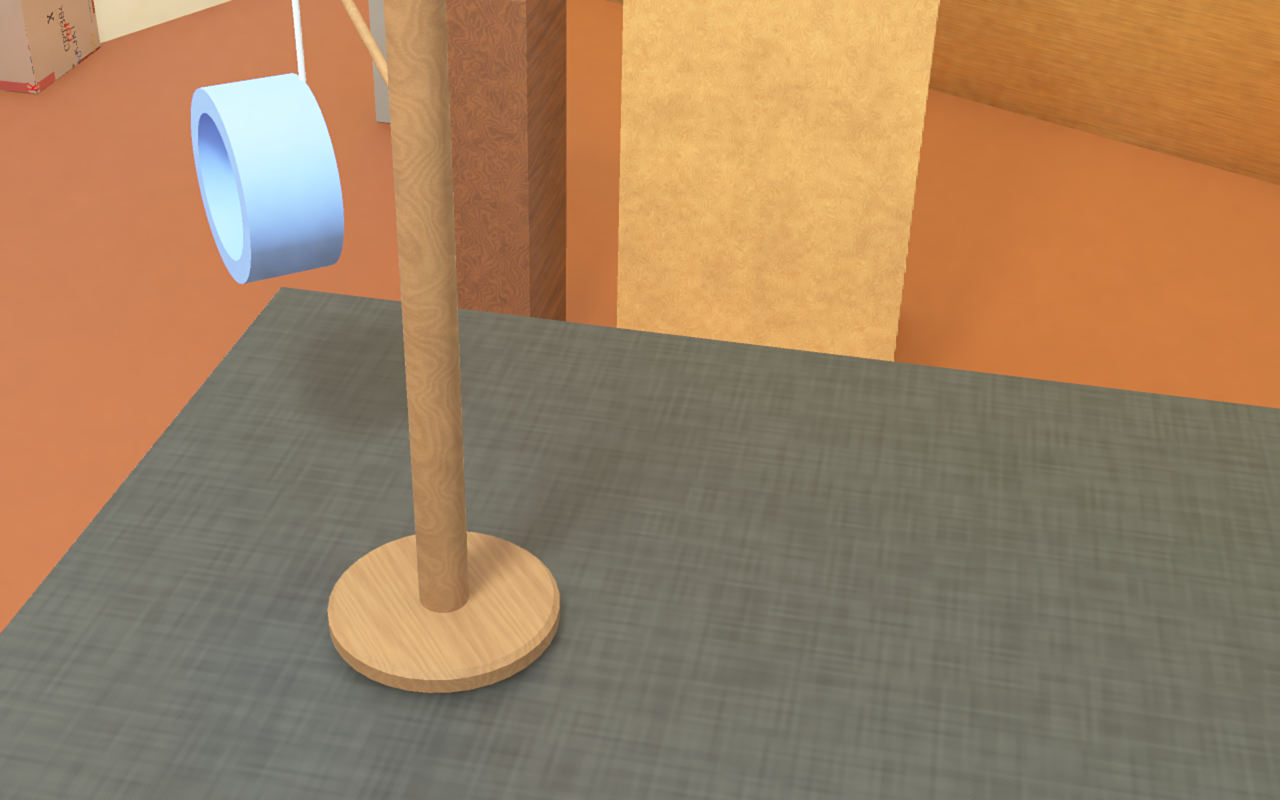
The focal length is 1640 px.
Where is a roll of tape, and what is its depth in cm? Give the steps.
Location: (267, 177)
Endpoints: (248, 80), (287, 274)
Size in pixels = √((287 - 248)² + (274 - 80)²) = 198 px
Actual size ≈ 9.8 cm
Distance = focal length × actual size / size in pixels = 1640 × 9.8 / 198 = 81.2 cm
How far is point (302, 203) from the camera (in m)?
0.81
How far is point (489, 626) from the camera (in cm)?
80.0
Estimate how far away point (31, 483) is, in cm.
205.5
